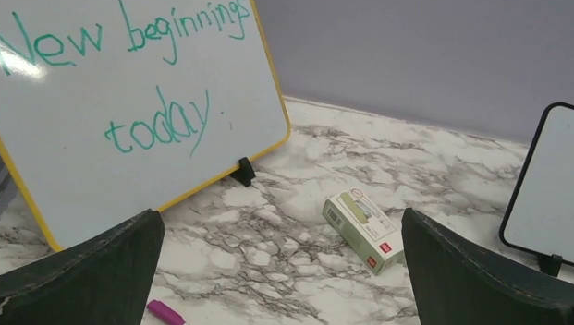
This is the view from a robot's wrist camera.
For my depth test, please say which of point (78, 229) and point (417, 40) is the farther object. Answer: Given point (78, 229) and point (417, 40), the farther one from the lens is point (417, 40).
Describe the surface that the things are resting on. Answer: They are on a white marble-patterned surface with grey and brown veins.
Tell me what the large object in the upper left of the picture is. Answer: It is a whiteboard with a yellow edge and green handwriting on it.
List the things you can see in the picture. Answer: There are two whiteboards, a pale box with green markings, a purple marker-like object, and the gripper's dark fingers.
